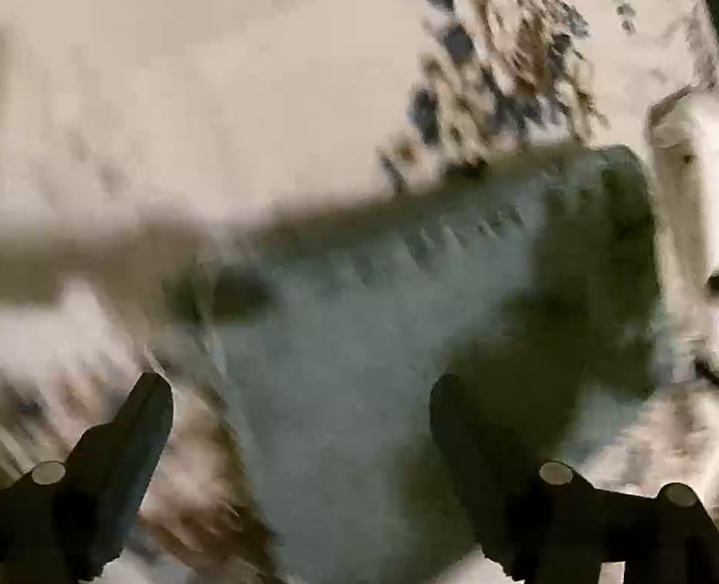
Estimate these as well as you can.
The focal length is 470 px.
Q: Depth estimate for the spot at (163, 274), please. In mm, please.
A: About 217 millimeters
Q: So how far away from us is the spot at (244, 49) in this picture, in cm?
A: About 23.3 centimeters
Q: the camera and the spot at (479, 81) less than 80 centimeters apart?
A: Yes
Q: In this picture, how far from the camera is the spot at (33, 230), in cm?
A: About 18.2 centimeters
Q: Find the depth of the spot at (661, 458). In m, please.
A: About 0.575 meters
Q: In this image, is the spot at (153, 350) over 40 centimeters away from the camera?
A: No
